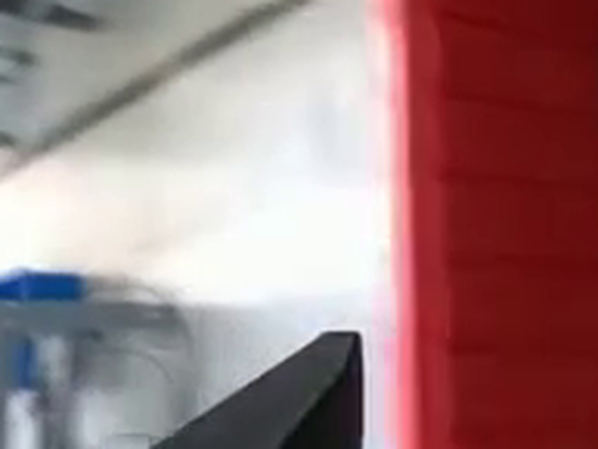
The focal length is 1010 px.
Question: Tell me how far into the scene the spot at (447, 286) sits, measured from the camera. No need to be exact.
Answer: 36 cm

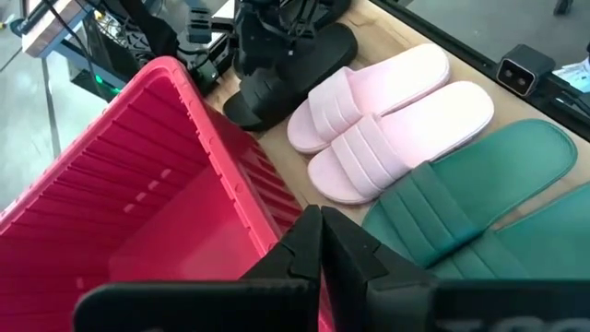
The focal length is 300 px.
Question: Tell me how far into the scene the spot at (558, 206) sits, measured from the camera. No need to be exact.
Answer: 30 cm

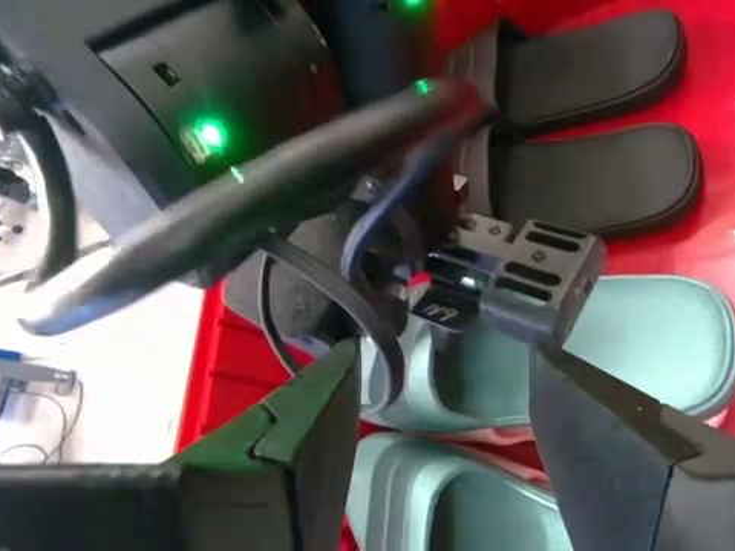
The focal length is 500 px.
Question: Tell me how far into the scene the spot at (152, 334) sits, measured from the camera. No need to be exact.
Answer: 244 cm

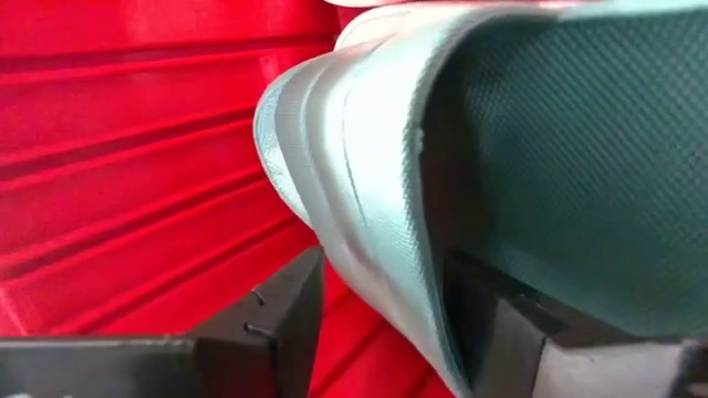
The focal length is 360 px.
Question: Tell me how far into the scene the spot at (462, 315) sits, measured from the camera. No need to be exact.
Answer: 9 cm

